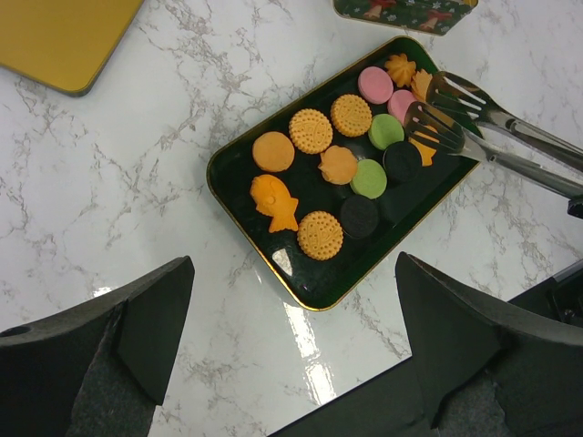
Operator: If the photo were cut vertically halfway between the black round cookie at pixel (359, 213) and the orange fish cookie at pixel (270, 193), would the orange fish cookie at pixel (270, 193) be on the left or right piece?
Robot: left
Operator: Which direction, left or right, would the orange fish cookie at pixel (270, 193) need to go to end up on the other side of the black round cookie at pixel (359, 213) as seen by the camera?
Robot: right
